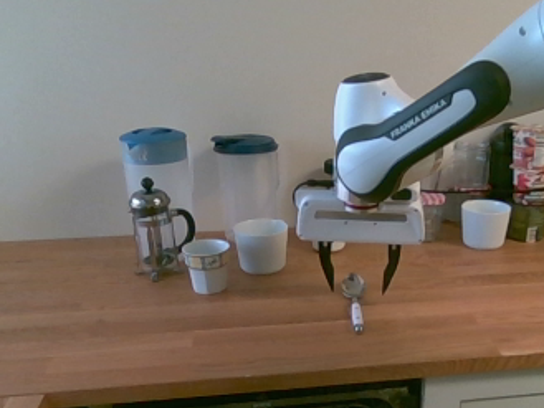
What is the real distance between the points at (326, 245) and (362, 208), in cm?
9.7
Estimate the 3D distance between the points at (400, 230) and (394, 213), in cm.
2.9
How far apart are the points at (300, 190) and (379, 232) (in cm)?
13.7
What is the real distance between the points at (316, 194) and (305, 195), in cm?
1.8
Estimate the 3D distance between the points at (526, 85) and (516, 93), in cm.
1.3
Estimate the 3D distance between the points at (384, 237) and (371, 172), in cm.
22.6
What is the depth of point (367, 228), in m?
1.021
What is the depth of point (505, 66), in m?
0.695
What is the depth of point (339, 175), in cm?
84.0
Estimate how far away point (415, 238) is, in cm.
102.3
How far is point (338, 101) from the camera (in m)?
0.912
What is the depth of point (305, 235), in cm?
103.6
